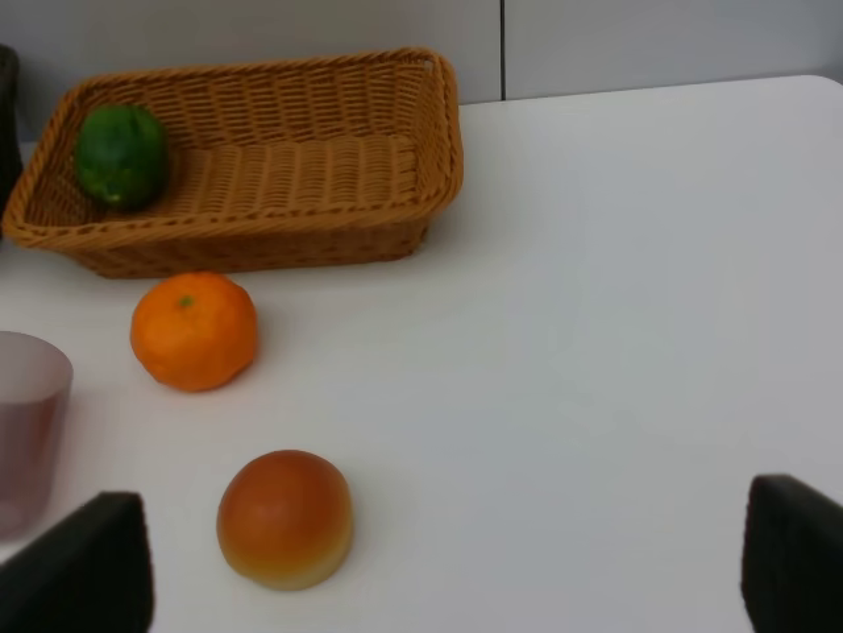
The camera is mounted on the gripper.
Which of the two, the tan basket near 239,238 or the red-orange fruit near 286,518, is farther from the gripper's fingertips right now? The tan basket
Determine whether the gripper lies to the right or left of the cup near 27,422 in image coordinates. Right
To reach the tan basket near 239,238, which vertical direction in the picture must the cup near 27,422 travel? Up
